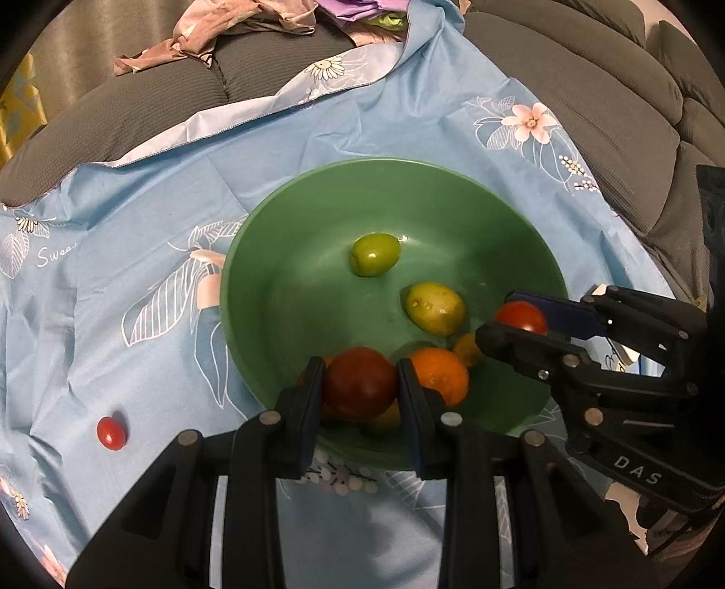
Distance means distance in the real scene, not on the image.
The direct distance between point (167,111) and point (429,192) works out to 42 cm.
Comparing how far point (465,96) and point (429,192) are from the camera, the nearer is point (429,192).
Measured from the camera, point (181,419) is 16 cm away.
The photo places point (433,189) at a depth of 21 cm.
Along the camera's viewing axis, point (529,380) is 13 cm out.
